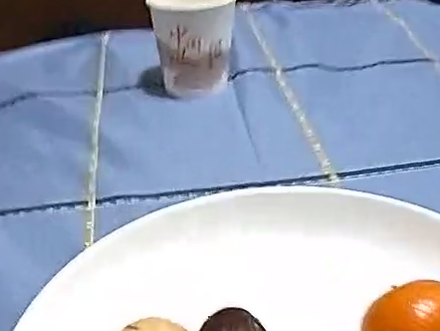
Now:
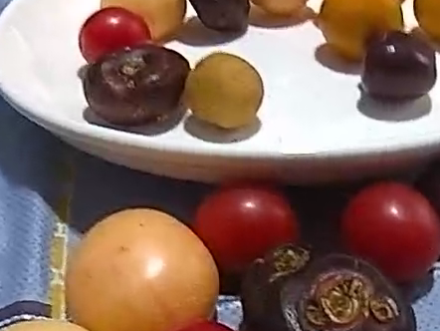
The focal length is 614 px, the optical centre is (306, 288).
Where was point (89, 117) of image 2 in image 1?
out of view
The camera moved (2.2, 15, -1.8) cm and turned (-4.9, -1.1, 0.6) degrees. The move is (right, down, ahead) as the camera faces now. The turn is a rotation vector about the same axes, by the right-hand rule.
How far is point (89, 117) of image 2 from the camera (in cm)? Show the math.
Match in image 1: out of view, so can't triangulate
Estimated depth ≈ 22.5 cm
